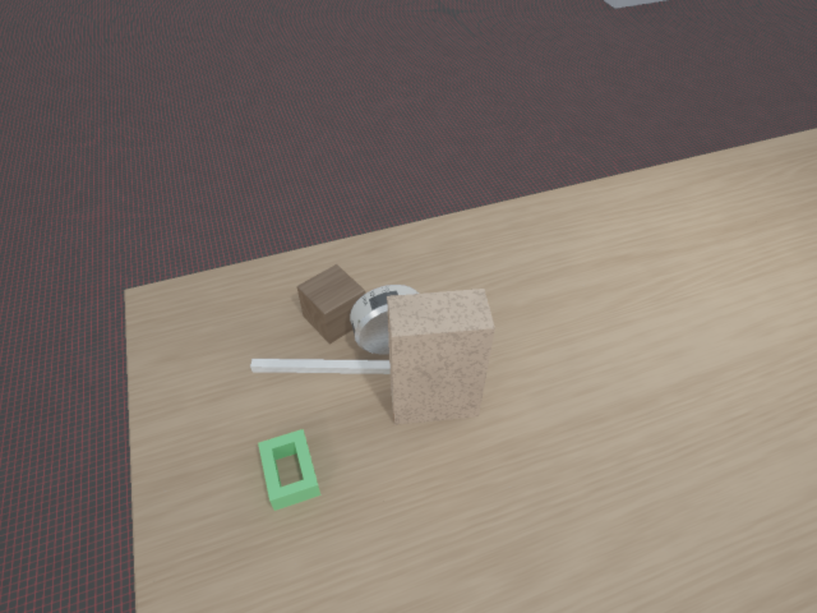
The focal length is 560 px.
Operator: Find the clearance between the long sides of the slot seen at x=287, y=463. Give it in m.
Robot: 0.02
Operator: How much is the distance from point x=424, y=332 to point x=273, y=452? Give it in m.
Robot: 0.20
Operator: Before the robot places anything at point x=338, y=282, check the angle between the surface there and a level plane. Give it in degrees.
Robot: 0
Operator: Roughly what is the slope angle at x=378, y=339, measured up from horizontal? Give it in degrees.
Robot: 90
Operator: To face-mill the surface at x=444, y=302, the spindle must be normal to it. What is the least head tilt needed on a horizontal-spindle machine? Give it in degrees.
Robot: 90
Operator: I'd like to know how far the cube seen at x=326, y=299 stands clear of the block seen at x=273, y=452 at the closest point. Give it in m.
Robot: 0.12
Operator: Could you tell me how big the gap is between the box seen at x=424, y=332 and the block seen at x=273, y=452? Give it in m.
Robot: 0.09
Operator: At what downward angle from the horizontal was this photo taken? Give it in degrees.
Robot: 49
